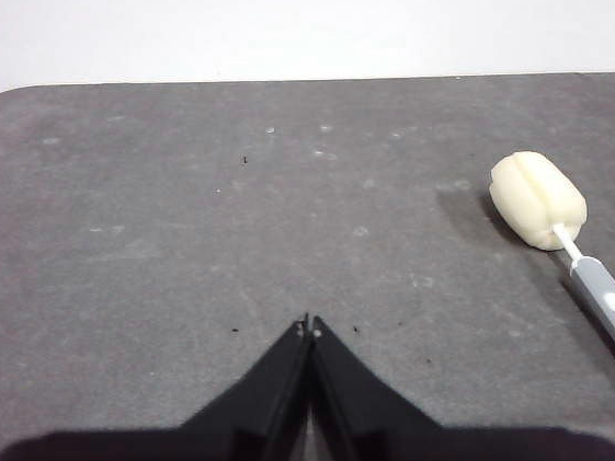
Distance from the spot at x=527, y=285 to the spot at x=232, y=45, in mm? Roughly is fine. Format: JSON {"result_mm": 542}
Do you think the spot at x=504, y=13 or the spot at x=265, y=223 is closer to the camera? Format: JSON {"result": "spot at x=265, y=223"}
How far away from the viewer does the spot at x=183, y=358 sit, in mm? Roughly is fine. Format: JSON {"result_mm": 282}
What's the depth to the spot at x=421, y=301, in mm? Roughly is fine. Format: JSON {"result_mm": 323}
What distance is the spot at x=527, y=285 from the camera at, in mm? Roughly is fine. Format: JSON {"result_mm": 339}
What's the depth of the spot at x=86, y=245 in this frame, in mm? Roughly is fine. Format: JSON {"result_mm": 377}
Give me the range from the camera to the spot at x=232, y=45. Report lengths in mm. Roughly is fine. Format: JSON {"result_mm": 711}
